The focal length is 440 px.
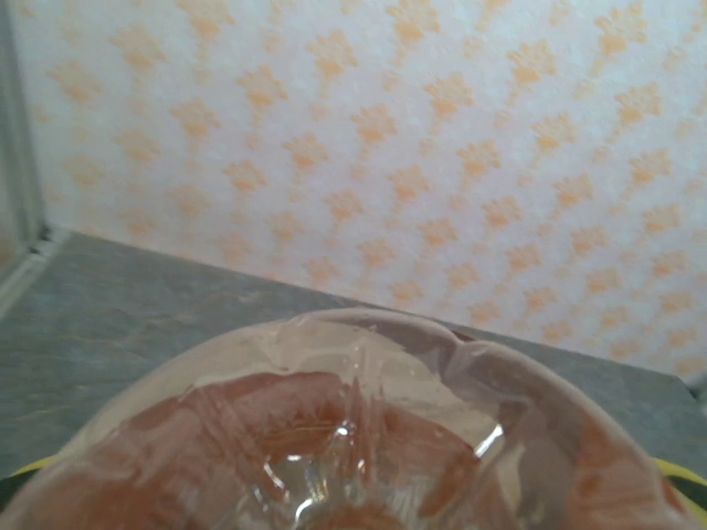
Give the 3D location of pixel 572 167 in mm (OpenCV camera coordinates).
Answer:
(293, -129, 563)

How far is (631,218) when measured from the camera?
0.608 m

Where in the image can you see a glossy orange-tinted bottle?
(354, 441)

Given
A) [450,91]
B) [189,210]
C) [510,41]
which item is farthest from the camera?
[189,210]

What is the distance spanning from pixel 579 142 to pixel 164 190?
0.555 m

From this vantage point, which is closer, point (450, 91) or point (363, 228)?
point (450, 91)

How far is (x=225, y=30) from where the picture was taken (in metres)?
0.475

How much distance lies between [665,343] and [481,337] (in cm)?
34.0

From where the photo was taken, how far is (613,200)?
59.1 centimetres

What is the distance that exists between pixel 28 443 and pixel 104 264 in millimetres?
261

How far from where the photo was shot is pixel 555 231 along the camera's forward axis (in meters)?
0.628

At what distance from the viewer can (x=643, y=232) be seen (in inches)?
24.49

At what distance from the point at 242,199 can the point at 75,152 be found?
0.226m

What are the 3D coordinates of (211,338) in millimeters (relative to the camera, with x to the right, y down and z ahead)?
(-182, 96, 577)

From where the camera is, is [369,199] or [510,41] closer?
[510,41]

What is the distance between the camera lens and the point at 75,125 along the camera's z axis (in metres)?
0.551

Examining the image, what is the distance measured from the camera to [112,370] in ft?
1.652

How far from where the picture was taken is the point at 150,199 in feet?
2.028
